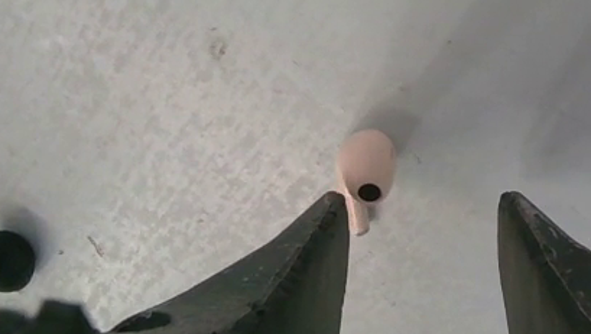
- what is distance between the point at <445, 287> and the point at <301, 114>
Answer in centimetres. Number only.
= 6.3
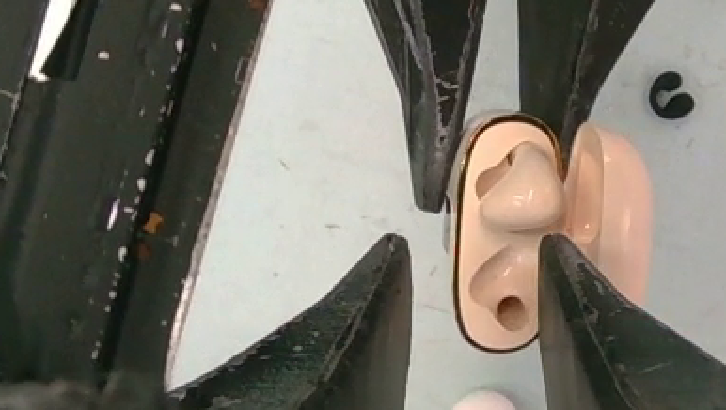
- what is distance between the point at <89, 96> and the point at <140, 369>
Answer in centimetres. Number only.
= 13.3
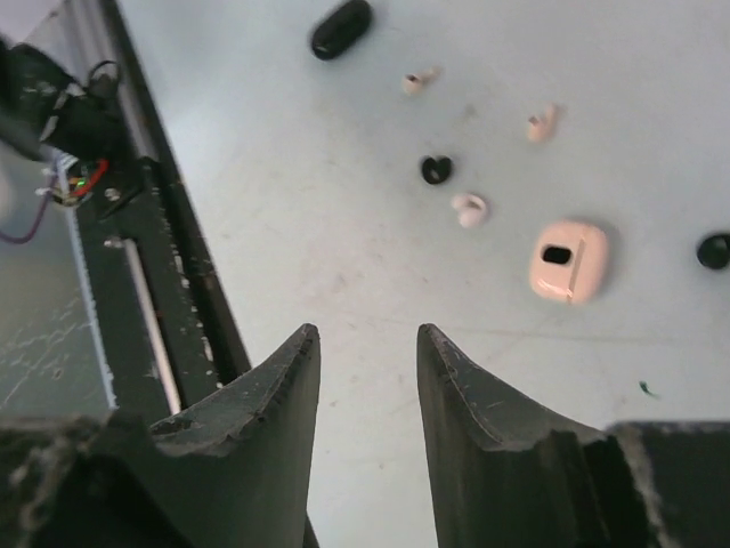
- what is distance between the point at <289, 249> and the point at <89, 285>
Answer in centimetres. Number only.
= 25.5
